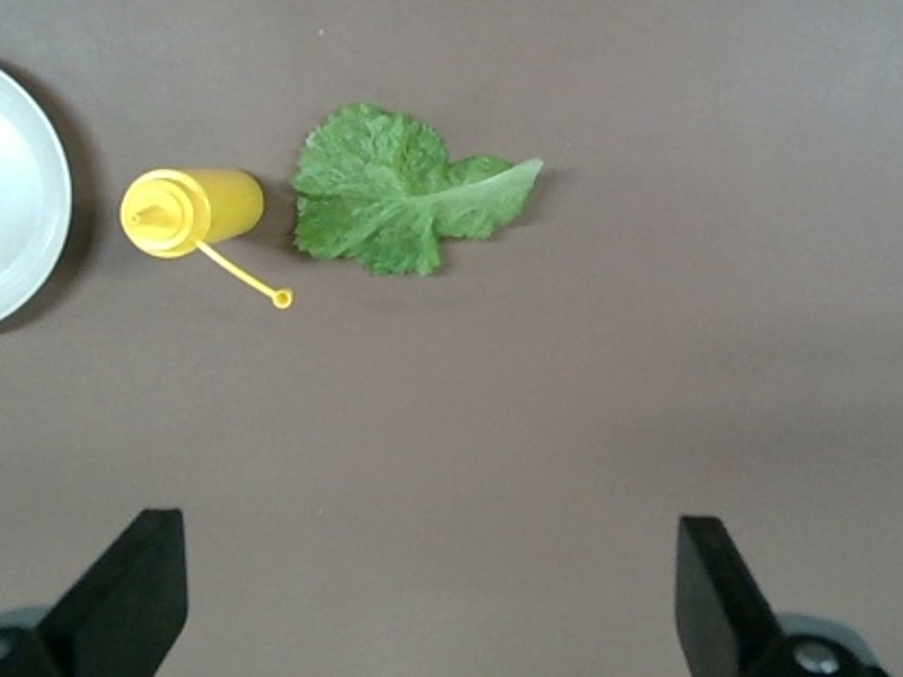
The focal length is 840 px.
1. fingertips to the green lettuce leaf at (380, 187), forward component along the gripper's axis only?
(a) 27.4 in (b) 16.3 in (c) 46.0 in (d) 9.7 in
b
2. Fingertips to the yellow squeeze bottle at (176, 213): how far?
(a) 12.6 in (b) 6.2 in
a
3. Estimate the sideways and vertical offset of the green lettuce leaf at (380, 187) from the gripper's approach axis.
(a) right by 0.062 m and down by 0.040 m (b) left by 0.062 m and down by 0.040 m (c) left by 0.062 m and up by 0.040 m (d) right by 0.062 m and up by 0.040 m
c
